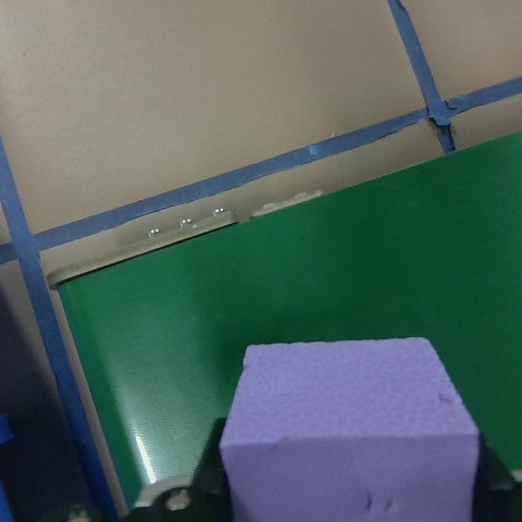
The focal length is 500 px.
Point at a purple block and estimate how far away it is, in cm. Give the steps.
Pixel: (348, 430)
Edge pixels: (225, 430), (476, 430)
Size in pixels = 476 - 225 = 251 px
True size ~ 6.2 cm
Distance = focal length * true size / size in pixels = 500 * 6.2 / 251 = 12.4 cm
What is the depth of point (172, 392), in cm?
20.0
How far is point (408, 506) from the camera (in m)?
0.124
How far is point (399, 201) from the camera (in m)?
0.216
